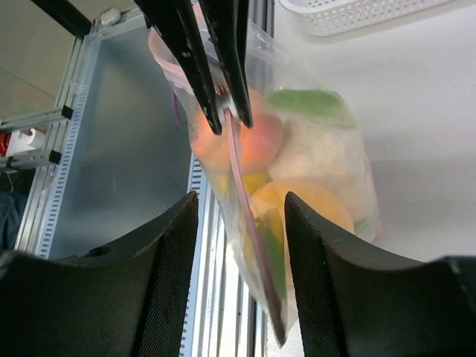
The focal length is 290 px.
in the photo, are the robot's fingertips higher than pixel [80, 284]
Yes.
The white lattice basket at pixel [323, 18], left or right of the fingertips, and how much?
That's 0.133 meters to the right.
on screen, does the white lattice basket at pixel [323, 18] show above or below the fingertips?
In the image, the white lattice basket at pixel [323, 18] is above the fingertips.
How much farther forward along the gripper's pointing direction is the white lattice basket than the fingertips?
Estimated 0.413 meters.
